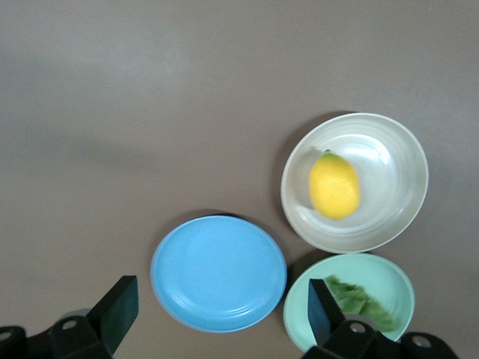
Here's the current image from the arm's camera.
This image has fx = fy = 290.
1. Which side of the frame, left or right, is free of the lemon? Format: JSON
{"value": "left"}
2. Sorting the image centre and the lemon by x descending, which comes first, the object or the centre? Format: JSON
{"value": "the object"}
